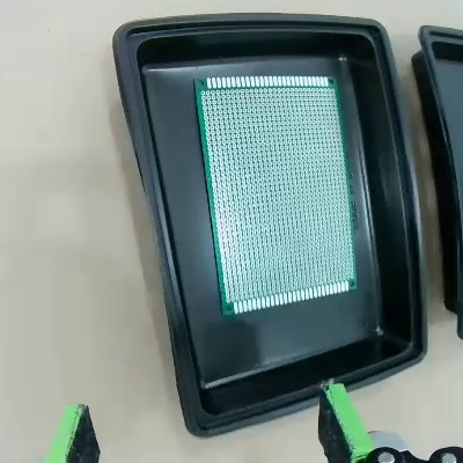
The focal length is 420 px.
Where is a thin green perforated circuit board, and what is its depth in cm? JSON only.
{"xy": [279, 189], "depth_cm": 21.0}
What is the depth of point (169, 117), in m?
0.190
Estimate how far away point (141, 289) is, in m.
0.201
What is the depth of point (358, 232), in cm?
22.5
